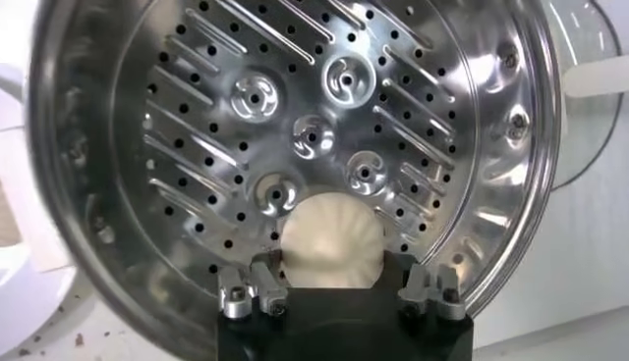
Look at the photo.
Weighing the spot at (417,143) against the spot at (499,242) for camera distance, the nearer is the spot at (499,242).
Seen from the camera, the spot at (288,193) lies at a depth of 0.248 m.
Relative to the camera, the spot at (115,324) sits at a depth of 0.375 m.
